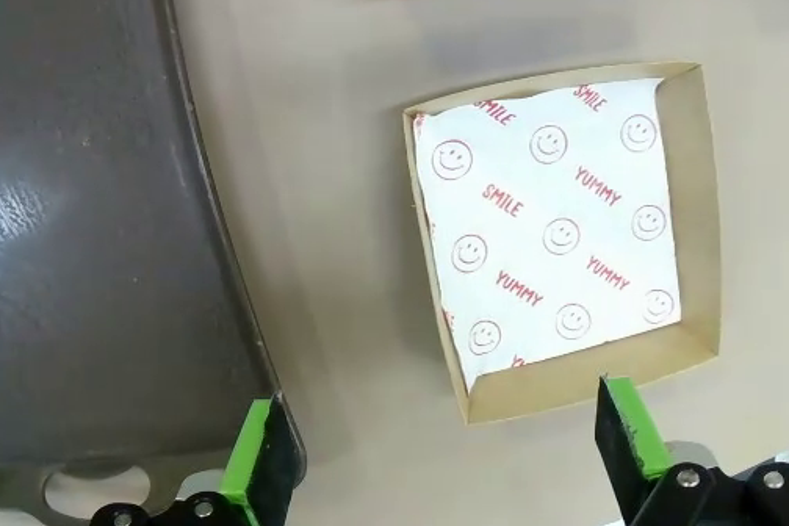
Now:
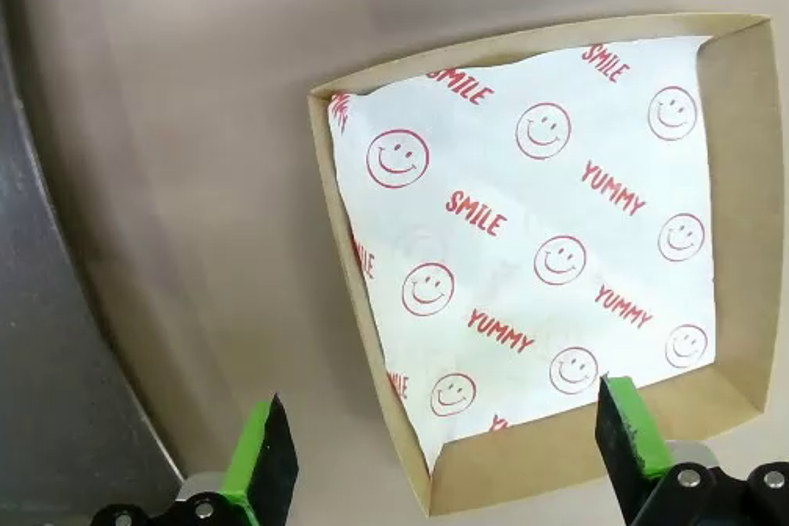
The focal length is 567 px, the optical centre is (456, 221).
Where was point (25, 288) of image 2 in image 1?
[160, 250]
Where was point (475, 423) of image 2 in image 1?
[500, 361]
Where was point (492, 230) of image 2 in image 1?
[513, 213]
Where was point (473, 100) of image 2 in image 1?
[502, 122]
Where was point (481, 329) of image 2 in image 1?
[505, 286]
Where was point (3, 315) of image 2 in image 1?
[135, 272]
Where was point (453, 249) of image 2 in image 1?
[486, 225]
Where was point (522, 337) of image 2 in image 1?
[534, 294]
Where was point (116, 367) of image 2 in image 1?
[230, 312]
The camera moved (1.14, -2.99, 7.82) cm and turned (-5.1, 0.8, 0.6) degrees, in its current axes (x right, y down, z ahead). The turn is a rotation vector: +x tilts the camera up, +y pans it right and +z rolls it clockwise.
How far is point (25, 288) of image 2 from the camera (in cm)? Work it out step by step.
Match in image 1: (160, 250)
Lens distortion: too large to triangulate
Estimated depth ≈ 15.7 cm
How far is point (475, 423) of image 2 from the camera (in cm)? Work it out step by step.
Match in image 1: (500, 361)
Lens distortion: too large to triangulate
Estimated depth ≈ 19.9 cm
